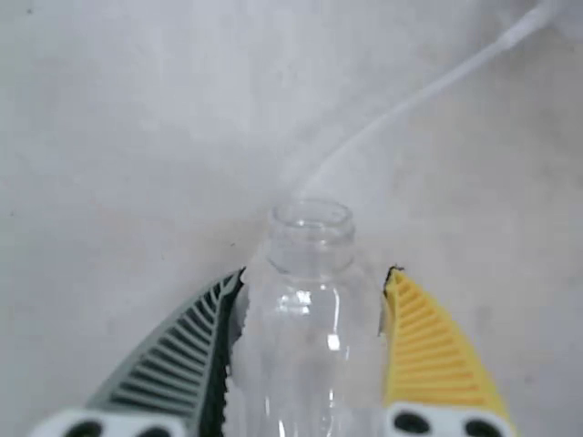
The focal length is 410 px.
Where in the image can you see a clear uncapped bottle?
[304,309]

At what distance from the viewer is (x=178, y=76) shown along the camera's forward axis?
0.129 metres

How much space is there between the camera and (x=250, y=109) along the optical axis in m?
0.130

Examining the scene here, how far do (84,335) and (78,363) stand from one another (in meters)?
0.012

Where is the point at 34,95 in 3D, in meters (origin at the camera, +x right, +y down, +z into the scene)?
(-0.083, -0.040, 0.133)

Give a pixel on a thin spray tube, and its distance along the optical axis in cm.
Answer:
[440, 86], 12.6 cm

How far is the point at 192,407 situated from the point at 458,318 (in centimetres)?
9.8

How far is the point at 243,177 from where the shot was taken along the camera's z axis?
0.442ft

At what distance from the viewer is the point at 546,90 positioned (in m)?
0.124

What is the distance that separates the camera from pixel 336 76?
126 mm

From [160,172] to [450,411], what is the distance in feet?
0.350

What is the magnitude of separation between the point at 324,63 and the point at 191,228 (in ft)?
0.224

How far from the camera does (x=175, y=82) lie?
0.130 metres

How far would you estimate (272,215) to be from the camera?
135 mm

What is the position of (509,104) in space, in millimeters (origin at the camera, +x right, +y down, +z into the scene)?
(66, -35, 126)

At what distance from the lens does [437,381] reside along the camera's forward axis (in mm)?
86
